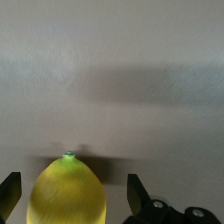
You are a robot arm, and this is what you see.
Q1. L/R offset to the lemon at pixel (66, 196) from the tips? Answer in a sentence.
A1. The left-right offset of the lemon at pixel (66, 196) with respect to the end effector is 0.003 meters left.

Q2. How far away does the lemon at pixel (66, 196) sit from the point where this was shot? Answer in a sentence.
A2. Along the camera's viewing axis, the lemon at pixel (66, 196) is 0.125 meters out.

